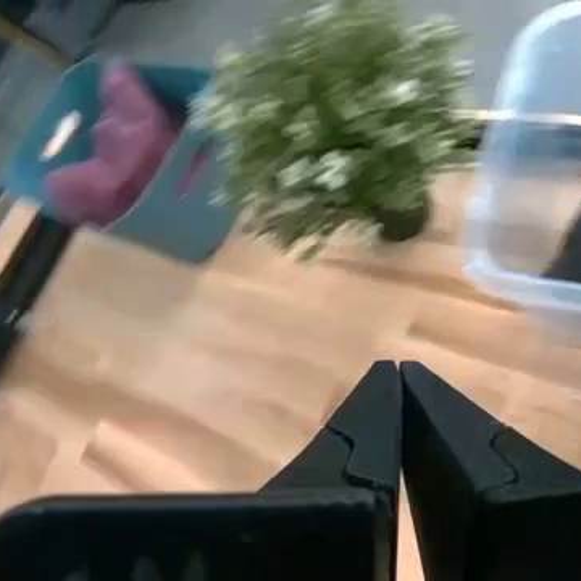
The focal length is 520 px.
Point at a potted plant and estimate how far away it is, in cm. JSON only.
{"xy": [330, 104], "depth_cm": 31.1}
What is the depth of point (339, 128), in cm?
31.4
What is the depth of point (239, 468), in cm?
47.0
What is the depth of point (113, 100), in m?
0.573
